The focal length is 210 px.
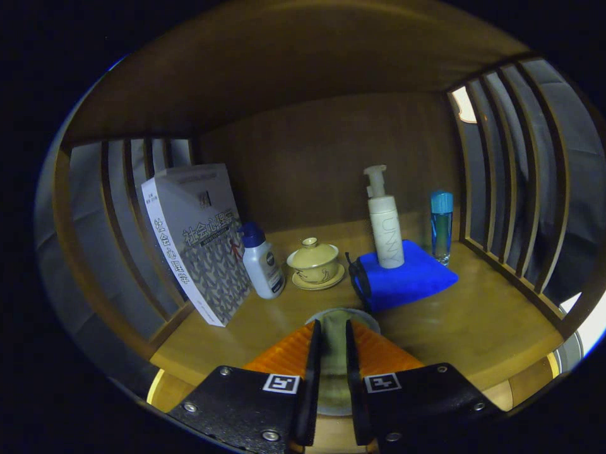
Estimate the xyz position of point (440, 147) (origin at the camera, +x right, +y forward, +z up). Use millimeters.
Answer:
(244, 291, 175)

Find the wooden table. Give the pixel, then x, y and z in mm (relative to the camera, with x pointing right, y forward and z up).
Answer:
(478, 328), at (187, 136, -128)

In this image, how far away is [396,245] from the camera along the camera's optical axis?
288 mm

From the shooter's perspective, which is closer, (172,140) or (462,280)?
(462,280)

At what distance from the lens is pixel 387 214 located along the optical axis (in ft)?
0.92

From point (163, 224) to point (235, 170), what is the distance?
226mm

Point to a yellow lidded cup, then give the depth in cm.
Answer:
(314, 262), 28.5 cm

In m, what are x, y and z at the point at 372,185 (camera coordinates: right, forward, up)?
(0.102, 0.290, 0.073)

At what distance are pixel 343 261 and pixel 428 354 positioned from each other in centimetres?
25.0

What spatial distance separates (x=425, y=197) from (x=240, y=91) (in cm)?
38.1

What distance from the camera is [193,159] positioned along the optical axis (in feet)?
1.26

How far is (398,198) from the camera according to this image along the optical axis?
347 millimetres

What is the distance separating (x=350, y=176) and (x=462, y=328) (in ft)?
1.05

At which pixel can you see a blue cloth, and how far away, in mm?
(405, 284), 237 mm

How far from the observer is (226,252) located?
30.5 cm

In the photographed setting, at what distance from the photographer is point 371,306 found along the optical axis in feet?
0.75

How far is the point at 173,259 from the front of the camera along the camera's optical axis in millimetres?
219

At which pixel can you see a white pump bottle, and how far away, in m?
[385, 221], 0.282 m

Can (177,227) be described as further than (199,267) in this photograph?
No

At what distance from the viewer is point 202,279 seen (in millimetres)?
243

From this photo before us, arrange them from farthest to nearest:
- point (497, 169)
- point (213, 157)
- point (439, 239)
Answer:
1. point (213, 157)
2. point (439, 239)
3. point (497, 169)
